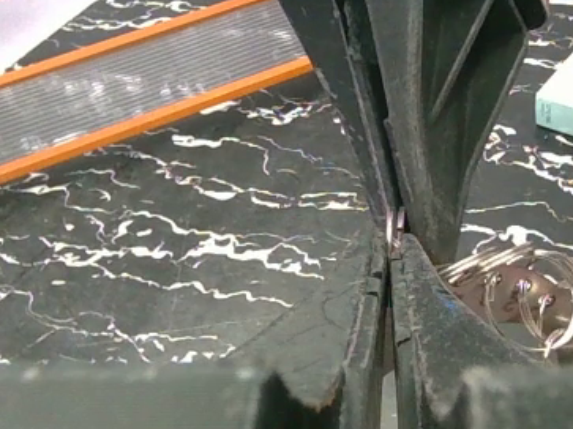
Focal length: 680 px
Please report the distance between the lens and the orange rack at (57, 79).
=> roughly 0.744 m
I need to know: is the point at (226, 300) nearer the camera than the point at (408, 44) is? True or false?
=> false
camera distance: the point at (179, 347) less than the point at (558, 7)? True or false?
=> true
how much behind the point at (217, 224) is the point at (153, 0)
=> roughly 0.329 m
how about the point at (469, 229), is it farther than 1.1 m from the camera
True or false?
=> false
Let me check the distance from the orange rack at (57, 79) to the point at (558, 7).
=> roughly 0.527 m
